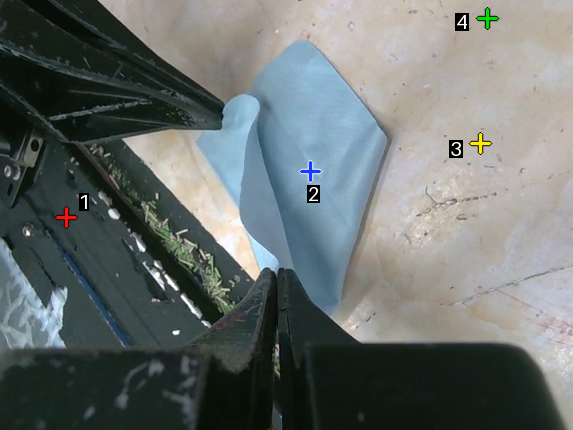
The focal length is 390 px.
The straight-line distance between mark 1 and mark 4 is 29.9 cm.
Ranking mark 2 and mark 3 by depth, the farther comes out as mark 2.
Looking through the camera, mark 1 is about 29.5 cm away.
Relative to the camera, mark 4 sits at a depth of 15.3 cm.
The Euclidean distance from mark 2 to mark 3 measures 7.7 cm.
